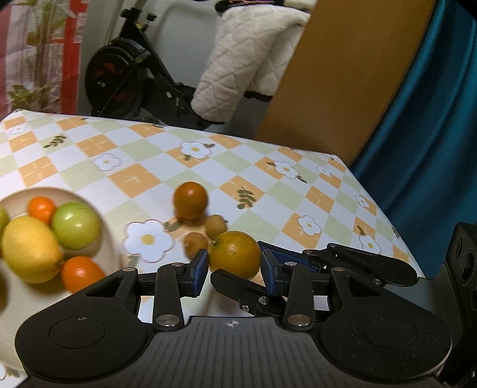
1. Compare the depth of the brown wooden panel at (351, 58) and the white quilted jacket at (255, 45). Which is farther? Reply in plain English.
Comparing how far the brown wooden panel at (351, 58) and the white quilted jacket at (255, 45) are from the camera, the farther is the white quilted jacket.
